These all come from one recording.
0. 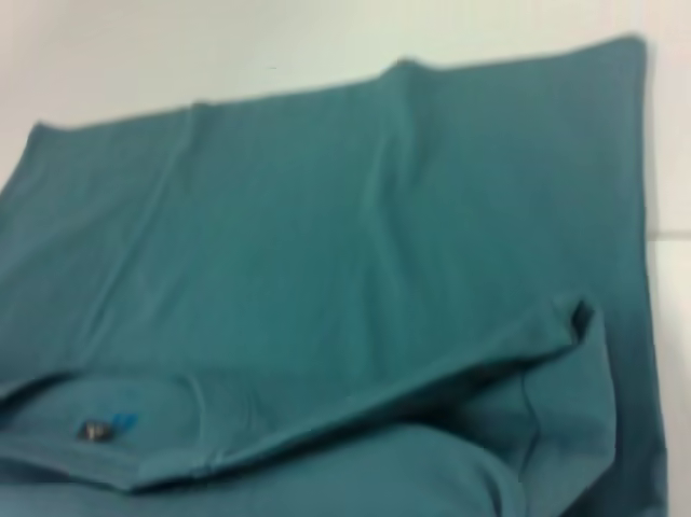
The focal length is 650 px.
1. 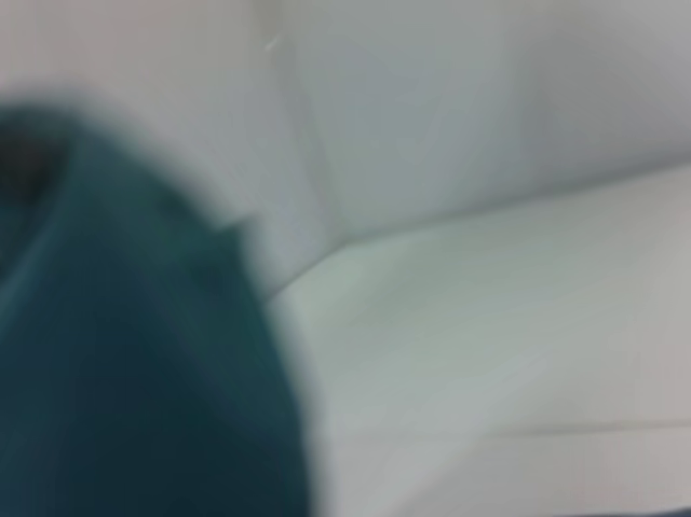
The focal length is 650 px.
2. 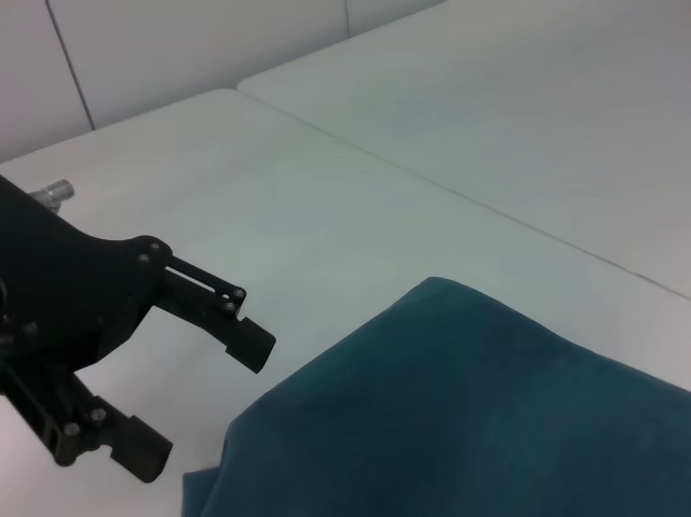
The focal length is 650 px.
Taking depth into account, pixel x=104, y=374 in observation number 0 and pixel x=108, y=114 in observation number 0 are 30.4 centimetres apart.
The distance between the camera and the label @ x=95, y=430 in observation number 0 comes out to 36.5 centimetres.
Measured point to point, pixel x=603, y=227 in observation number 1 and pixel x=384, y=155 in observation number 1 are 48.5 centimetres apart.
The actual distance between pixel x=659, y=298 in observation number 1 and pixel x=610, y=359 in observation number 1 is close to 9.4 centimetres.
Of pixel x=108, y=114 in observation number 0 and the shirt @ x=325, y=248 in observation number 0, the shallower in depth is the shirt @ x=325, y=248 in observation number 0.
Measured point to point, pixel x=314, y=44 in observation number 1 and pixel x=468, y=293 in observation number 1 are 62.2 centimetres apart.
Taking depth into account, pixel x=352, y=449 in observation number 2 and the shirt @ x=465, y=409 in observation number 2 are 6.5 centimetres apart.
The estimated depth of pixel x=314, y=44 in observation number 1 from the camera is 110.8 centimetres.
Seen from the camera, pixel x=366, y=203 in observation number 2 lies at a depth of 56.4 centimetres.
